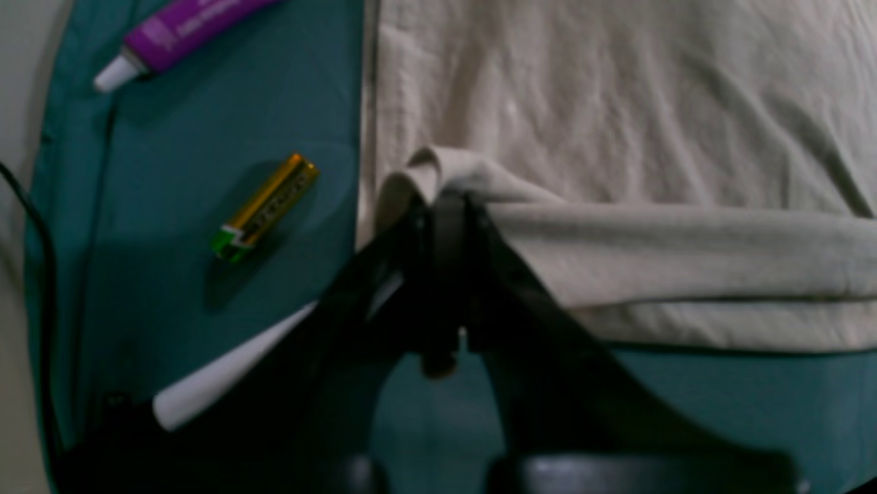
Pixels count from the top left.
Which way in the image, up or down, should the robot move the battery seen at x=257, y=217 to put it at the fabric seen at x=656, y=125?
up

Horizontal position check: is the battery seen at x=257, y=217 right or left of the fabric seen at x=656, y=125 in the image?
left

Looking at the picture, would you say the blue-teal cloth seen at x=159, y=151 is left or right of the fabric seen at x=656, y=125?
left

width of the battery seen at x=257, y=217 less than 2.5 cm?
yes

